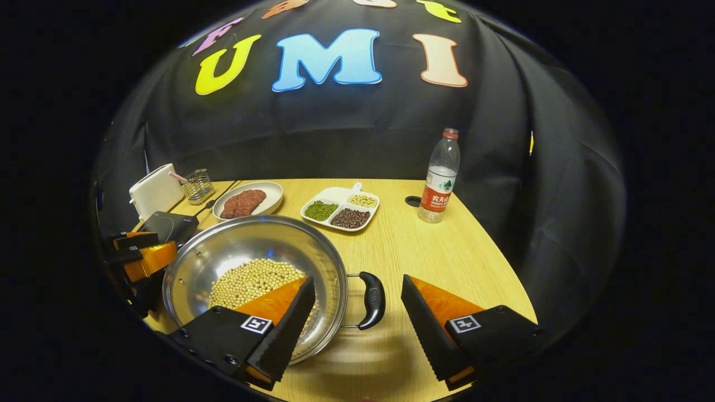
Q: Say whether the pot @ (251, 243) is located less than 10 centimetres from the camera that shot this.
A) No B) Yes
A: A) No
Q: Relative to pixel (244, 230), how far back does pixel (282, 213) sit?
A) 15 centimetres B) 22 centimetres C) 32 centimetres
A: A) 15 centimetres
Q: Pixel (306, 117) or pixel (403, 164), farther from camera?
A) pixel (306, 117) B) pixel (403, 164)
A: B) pixel (403, 164)
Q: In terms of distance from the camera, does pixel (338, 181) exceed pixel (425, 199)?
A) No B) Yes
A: B) Yes
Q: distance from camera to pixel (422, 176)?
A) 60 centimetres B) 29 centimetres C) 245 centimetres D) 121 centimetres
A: A) 60 centimetres
